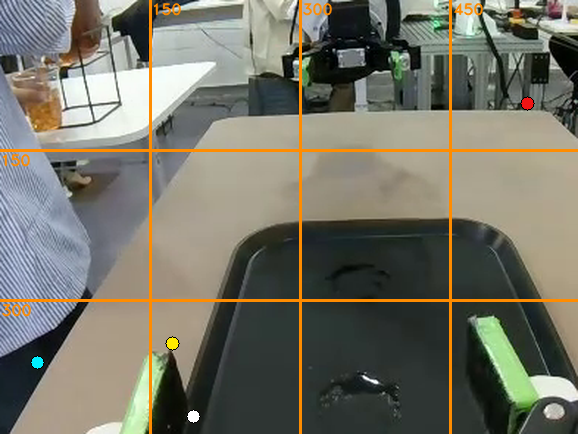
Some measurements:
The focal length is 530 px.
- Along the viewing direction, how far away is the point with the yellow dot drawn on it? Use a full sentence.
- From the viewpoint of this photo, the point with the yellow dot drawn on it is 41.4 cm away.
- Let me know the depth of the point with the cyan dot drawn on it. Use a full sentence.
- From the lens, the point with the cyan dot drawn on it is about 51.5 cm away.
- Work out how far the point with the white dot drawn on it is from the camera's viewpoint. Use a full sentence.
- The image puts the point with the white dot drawn on it at a depth of 33.4 cm.
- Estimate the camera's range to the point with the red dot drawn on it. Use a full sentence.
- From where the picture was taken, the point with the red dot drawn on it is about 238.3 cm away.
